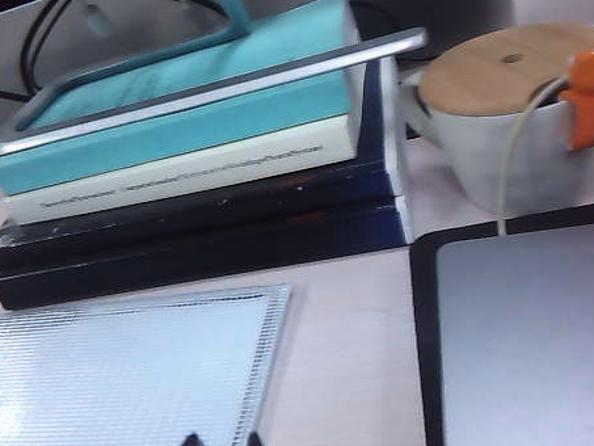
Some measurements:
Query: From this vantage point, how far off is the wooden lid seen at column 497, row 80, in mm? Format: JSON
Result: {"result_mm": 321}
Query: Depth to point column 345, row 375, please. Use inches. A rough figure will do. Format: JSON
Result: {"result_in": 11}
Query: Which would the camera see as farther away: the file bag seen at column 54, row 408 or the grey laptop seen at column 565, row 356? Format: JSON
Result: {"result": "file bag"}
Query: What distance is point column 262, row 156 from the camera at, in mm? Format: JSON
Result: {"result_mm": 375}
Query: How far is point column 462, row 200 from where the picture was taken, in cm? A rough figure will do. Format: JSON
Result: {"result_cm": 37}
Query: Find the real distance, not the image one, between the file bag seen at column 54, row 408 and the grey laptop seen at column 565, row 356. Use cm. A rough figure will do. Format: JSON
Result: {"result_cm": 26}
